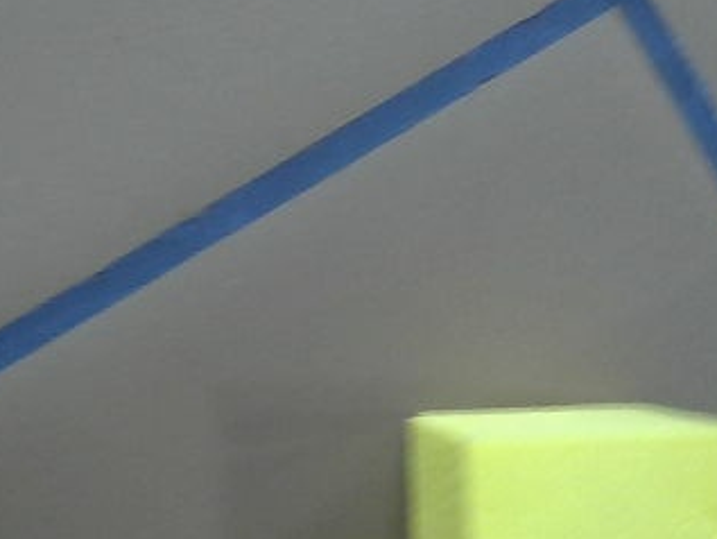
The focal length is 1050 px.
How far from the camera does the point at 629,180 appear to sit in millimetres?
287

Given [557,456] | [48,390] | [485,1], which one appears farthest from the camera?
[485,1]

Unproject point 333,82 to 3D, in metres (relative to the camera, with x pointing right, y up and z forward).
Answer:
(-0.007, 0.049, 0.276)

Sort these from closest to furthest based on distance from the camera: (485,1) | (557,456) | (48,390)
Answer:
1. (557,456)
2. (48,390)
3. (485,1)

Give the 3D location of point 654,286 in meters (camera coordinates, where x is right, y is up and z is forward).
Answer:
(0.078, -0.005, 0.287)

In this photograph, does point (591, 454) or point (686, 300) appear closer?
point (591, 454)

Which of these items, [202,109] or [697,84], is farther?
[697,84]

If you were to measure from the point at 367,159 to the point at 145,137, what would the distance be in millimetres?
58

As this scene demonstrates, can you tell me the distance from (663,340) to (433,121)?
0.085 meters

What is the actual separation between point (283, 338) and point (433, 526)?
0.200ft

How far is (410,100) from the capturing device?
0.279 metres

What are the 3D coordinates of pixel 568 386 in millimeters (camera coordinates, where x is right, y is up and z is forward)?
(55, -31, 282)

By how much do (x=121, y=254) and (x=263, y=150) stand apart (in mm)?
46

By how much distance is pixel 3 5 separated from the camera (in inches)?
10.39

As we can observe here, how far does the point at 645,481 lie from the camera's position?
215 millimetres

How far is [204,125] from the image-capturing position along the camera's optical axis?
271 millimetres

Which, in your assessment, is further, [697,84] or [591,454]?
[697,84]

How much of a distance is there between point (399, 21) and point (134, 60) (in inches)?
2.76

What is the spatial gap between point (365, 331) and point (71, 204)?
8.2 cm

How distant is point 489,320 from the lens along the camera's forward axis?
280mm

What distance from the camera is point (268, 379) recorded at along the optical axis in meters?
0.270

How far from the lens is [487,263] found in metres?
0.280

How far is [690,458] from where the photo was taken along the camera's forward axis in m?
0.216
